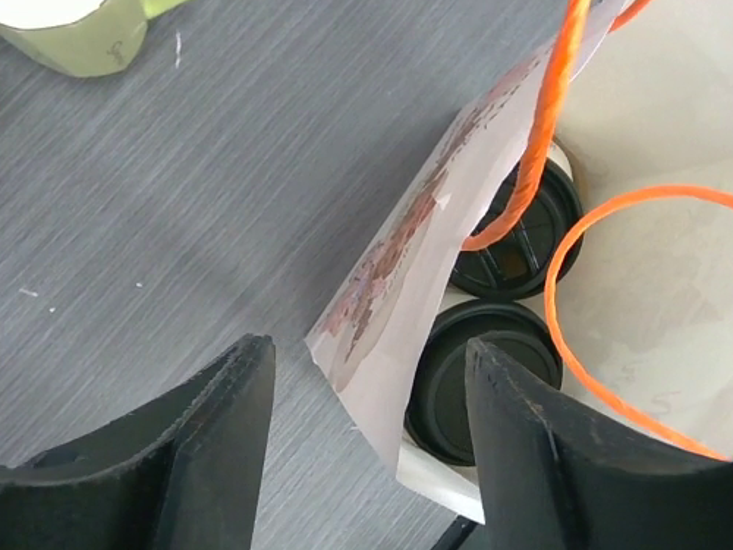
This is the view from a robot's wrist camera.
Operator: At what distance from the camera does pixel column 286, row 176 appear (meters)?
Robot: 0.40 m
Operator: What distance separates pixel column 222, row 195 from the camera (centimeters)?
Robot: 40 cm
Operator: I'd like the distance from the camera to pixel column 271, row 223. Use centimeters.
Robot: 40 cm
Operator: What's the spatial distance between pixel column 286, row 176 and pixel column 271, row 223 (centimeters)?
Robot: 3 cm
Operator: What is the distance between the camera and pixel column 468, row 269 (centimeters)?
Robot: 31 cm
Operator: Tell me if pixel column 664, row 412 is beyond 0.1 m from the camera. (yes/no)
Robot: yes
